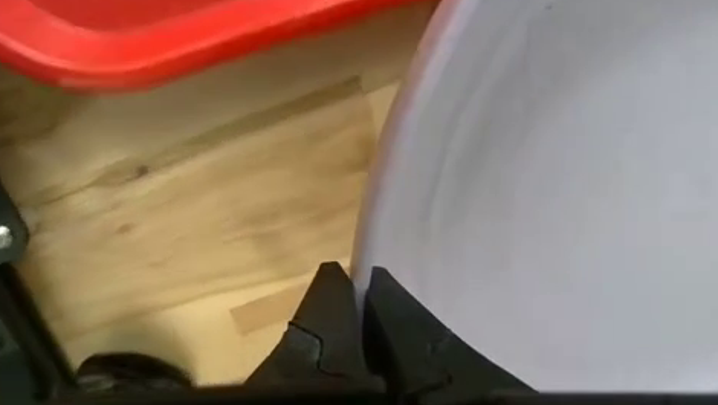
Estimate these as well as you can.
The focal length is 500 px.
Next: the spot at pixel [127, 45] or the spot at pixel [229, 283], which is closer to the camera?
the spot at pixel [127, 45]
Is it the spot at pixel [575, 61] or the spot at pixel [298, 231] that's farther from the camera?
the spot at pixel [298, 231]
I'd like to know which is nearer the camera: the spot at pixel [126, 314] or the spot at pixel [517, 341].
the spot at pixel [517, 341]
